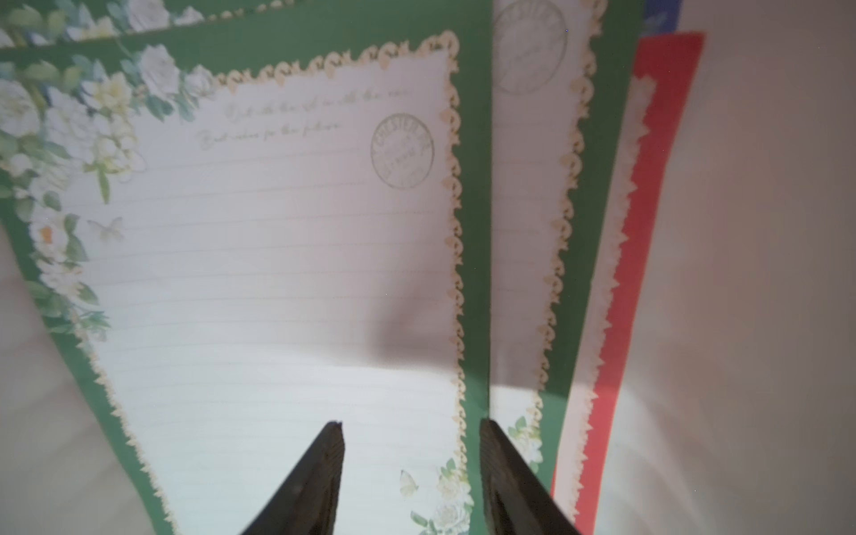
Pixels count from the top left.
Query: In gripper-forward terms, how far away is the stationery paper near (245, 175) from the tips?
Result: Around 0.039 metres forward.
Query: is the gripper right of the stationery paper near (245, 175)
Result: Yes
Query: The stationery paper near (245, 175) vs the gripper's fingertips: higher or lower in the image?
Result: In the image, the stationery paper near (245, 175) appears higher than the gripper's fingertips.
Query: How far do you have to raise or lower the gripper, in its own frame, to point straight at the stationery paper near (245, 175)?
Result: Move the gripper 0.069 metres up.
